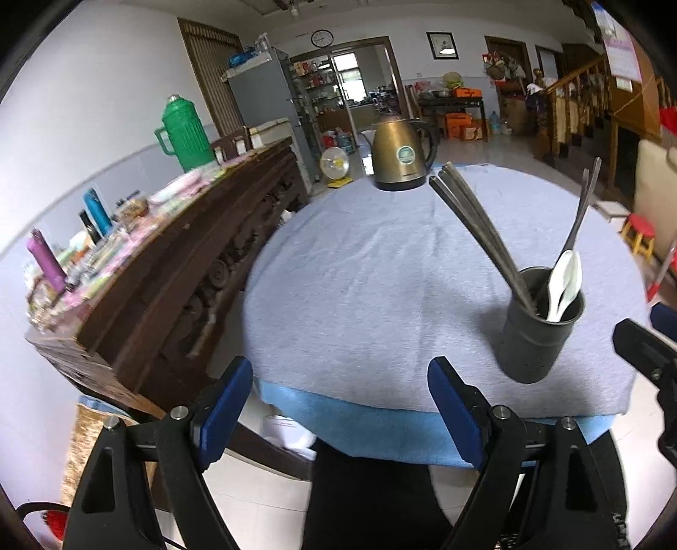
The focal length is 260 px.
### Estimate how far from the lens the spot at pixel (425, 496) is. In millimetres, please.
about 231 mm

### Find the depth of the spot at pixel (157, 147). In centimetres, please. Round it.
about 126 cm

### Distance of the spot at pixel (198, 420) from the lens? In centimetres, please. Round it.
about 7 cm

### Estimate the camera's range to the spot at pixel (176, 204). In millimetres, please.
about 447 mm

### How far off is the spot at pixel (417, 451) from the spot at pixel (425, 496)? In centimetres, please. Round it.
about 10 cm

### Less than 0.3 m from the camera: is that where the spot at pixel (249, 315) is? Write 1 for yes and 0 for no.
0

